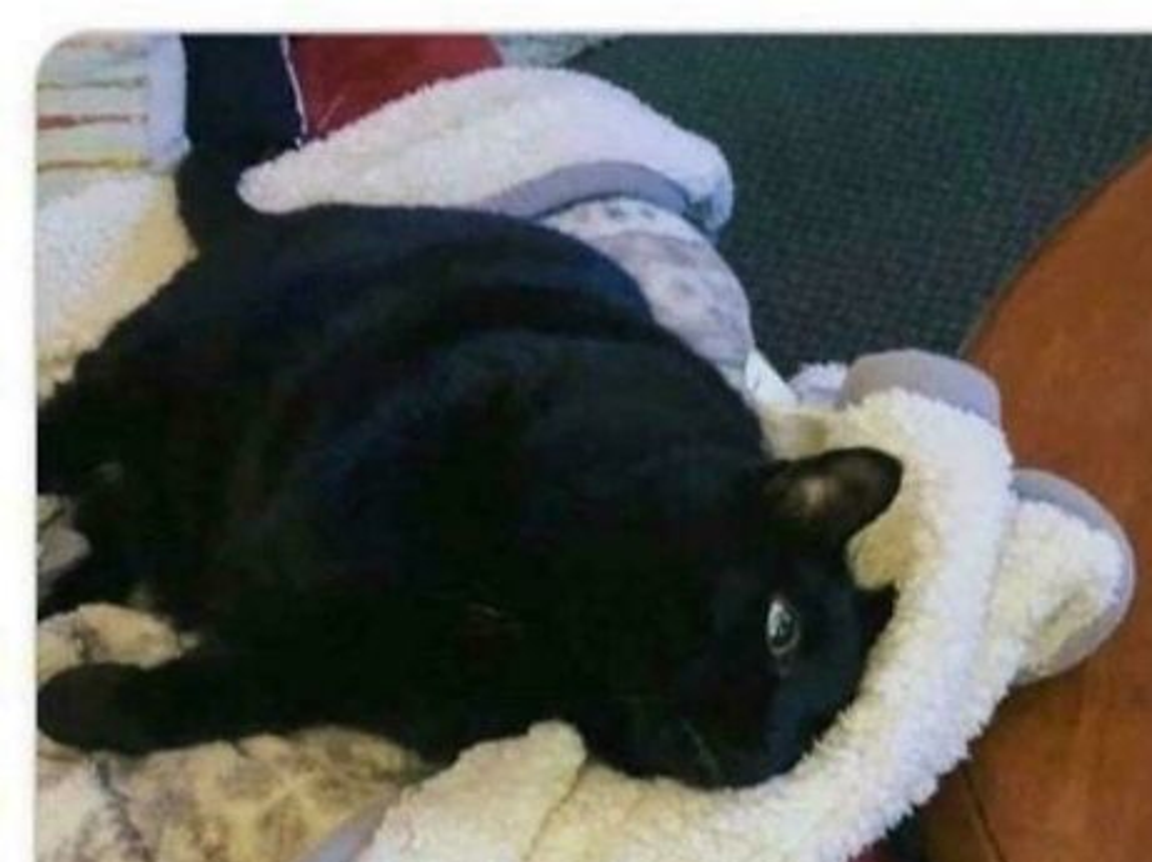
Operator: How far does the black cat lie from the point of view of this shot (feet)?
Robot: 5.1ft.
